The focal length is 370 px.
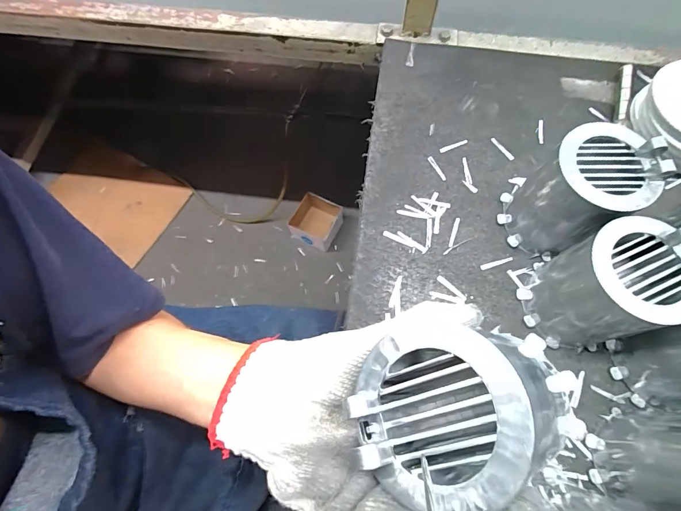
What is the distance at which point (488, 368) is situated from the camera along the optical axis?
6.60 inches

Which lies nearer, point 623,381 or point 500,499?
point 500,499

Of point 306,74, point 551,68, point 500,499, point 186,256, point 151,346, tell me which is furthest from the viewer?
point 306,74

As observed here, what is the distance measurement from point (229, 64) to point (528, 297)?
155.6cm

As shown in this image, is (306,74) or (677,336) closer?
(677,336)

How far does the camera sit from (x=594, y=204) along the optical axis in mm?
312

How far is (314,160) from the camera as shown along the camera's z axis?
4.402ft

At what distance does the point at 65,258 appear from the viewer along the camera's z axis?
24.1 centimetres

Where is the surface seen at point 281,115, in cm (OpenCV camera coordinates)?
(-20.1, -47.7, 126.4)

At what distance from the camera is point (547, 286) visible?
356 millimetres

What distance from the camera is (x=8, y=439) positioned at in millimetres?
242

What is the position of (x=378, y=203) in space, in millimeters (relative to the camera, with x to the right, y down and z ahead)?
(44, -61, 436)

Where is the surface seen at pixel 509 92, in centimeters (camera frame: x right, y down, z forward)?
(22.2, -21.3, 48.5)

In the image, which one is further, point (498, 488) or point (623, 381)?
point (623, 381)

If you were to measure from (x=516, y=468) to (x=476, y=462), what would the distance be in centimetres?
1.6

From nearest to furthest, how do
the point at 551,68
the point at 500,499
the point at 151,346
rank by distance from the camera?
the point at 500,499 < the point at 151,346 < the point at 551,68

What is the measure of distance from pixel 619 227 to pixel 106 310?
39.8cm

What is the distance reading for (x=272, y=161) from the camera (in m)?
1.349

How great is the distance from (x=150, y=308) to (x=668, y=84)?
601 mm

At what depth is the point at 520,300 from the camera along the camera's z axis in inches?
15.39

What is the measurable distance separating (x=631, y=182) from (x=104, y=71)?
1.942m

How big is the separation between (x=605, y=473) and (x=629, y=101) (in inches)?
16.80

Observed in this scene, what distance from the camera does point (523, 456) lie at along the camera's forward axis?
0.499 feet
